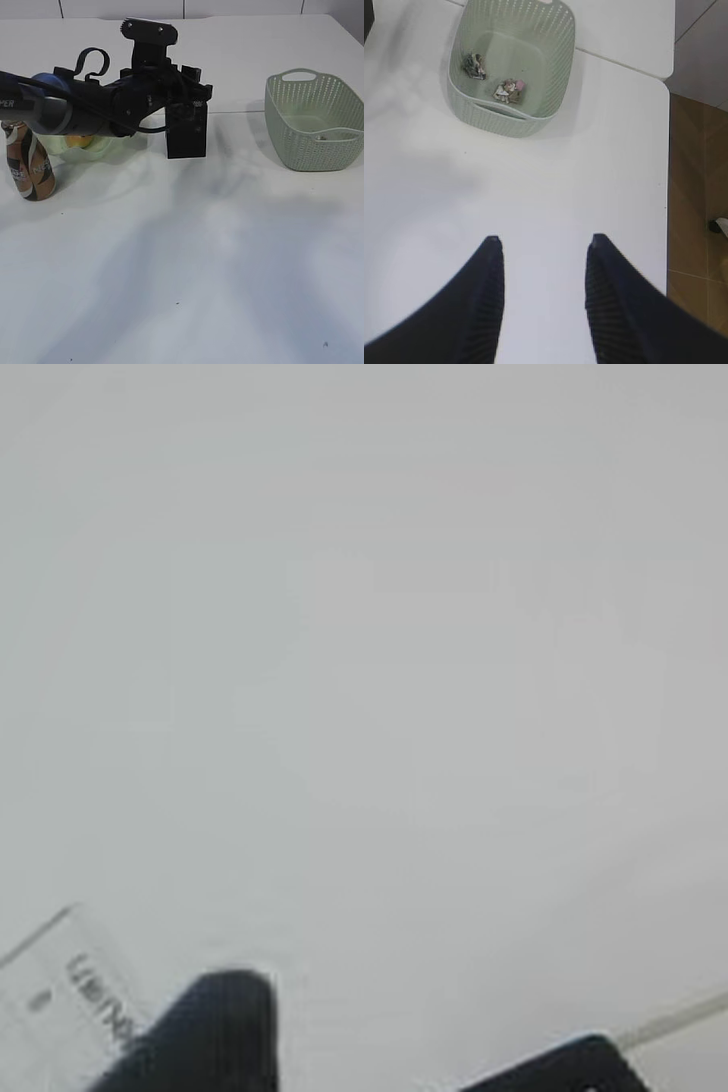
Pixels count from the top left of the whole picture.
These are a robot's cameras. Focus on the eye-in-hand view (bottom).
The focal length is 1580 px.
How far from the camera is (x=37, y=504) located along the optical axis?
0.524m

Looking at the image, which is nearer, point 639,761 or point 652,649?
point 639,761

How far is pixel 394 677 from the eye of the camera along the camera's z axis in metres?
0.437

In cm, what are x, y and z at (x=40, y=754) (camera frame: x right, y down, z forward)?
(-8.1, 0.7, 41.3)

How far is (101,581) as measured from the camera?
19.02 inches

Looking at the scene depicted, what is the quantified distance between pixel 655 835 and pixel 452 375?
0.919 ft

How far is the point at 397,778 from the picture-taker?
0.400 meters

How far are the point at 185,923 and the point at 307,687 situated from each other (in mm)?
95

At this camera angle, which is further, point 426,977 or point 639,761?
point 639,761

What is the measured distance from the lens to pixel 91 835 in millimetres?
386

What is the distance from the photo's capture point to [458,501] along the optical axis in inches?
20.43

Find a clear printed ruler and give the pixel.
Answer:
(4,1071)

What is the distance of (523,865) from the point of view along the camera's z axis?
0.371 m

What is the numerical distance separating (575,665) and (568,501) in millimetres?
98

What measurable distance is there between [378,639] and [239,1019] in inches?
13.64

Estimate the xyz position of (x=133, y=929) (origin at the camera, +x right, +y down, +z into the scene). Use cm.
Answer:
(-5.0, 4.4, 36.0)

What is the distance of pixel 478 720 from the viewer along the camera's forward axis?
419 millimetres

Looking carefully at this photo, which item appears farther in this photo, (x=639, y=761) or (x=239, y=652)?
(x=239, y=652)
